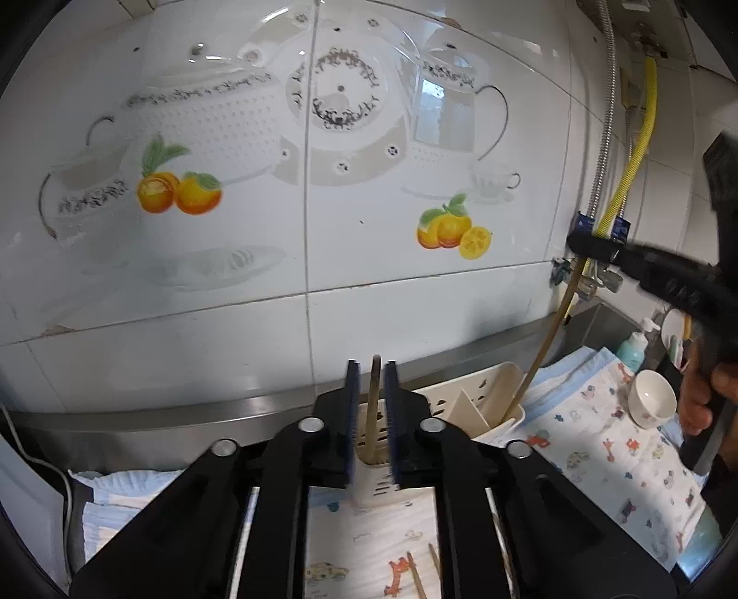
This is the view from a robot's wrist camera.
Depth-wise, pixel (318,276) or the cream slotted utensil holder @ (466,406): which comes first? Of pixel (318,276) and the cream slotted utensil holder @ (466,406), the camera is closer to pixel (318,276).
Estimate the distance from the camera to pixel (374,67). Seen from the camera, pixel (374,67) lies at a depth of 16 centimeters.
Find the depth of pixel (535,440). The camera's distance to pixel (535,440) comes out to 34 centimeters.
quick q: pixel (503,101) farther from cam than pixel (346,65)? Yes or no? Yes
